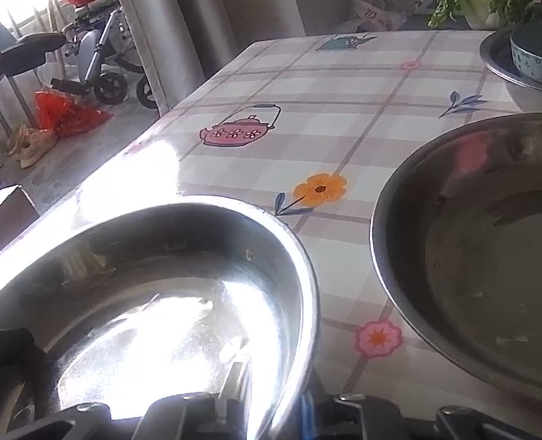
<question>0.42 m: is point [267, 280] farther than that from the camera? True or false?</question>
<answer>False.</answer>
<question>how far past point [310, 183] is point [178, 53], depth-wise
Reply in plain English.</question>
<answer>1.246 m behind.</answer>
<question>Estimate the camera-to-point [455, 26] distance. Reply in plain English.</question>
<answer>The camera is 0.639 m from point [455, 26].</answer>
